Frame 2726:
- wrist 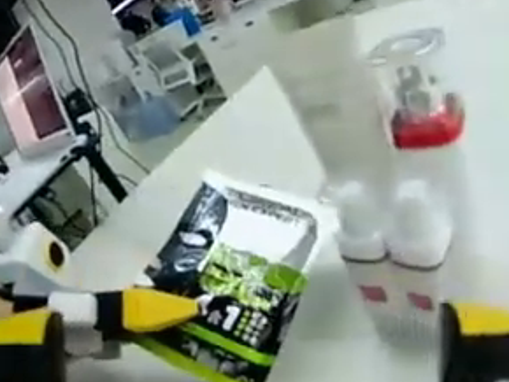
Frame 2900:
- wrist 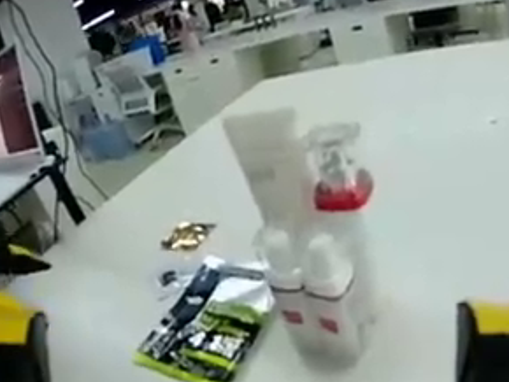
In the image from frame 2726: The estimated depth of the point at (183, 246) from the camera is 263 mm.
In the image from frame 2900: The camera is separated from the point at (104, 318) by 396 mm.
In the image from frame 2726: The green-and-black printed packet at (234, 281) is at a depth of 241 mm.
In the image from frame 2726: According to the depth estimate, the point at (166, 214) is 522 mm from the camera.
